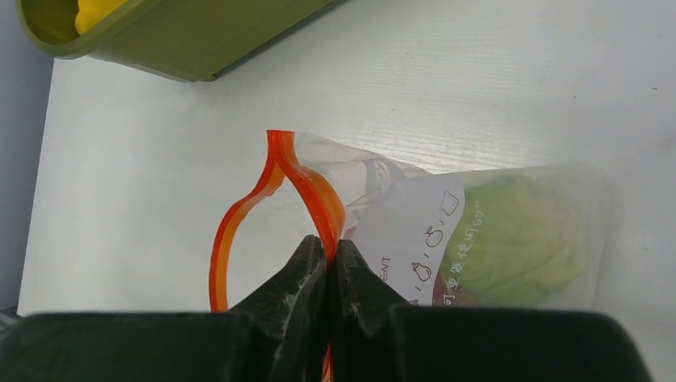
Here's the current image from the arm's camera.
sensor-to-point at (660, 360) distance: 11.3 inches
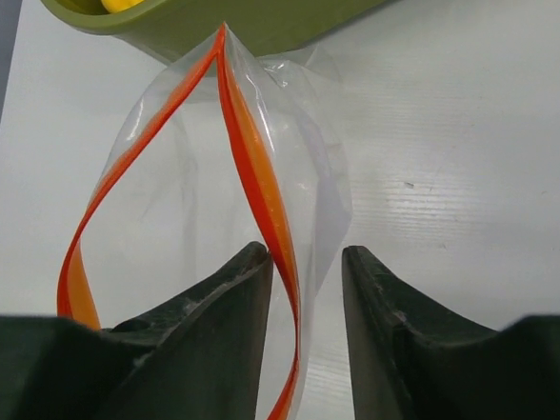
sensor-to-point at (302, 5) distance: 12.3 inches
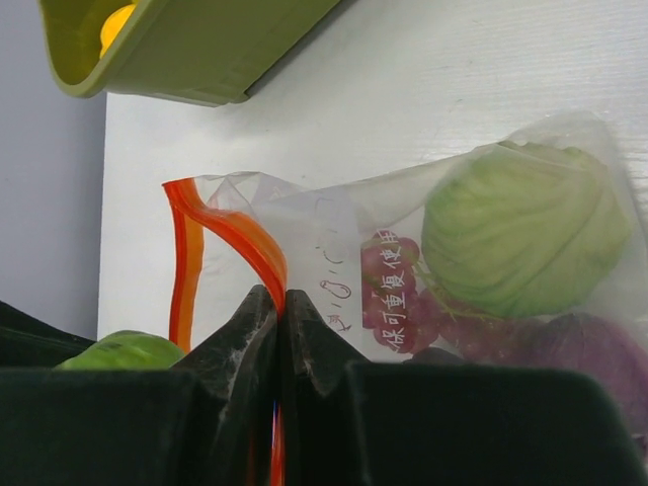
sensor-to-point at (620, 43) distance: 10.4 inches
